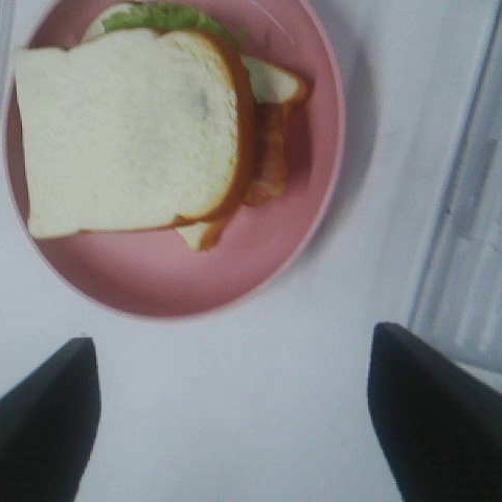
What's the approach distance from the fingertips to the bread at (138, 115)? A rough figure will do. Around 6 inches forward.
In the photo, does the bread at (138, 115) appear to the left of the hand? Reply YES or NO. YES
